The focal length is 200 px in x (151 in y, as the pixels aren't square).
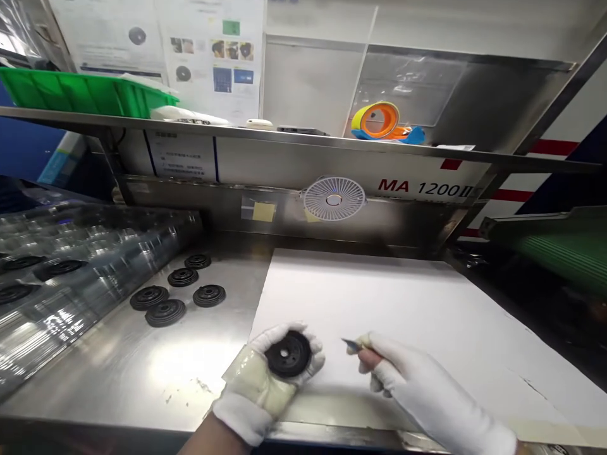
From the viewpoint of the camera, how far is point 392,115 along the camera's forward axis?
0.41 meters

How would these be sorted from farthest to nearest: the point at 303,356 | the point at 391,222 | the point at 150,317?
1. the point at 391,222
2. the point at 150,317
3. the point at 303,356

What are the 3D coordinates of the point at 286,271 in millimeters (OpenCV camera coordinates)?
(-46, 156, 540)

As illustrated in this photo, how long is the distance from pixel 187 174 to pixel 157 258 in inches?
15.10

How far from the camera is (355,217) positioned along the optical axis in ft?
2.92

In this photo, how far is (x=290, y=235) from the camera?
88.9cm

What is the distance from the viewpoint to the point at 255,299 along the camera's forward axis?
0.43 meters

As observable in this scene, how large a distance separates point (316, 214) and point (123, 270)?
1.433ft

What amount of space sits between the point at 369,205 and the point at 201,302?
2.658 ft

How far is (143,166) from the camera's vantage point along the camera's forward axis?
0.62 metres

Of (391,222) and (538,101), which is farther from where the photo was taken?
(391,222)

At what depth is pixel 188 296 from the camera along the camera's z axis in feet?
1.34

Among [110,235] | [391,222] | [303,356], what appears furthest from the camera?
[391,222]

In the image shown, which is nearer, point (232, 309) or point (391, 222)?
point (232, 309)

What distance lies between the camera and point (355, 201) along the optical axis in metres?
0.50

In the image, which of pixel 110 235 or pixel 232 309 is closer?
pixel 232 309

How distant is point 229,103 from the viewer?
465 millimetres

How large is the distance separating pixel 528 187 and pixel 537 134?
17.18 inches

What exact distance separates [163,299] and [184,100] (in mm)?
608

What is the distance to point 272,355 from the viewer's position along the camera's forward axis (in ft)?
0.88

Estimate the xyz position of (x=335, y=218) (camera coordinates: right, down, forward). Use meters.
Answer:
(0.082, -0.030, 0.519)

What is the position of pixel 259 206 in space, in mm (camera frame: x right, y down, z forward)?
(-145, -93, 643)

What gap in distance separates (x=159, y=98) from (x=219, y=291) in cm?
55.3
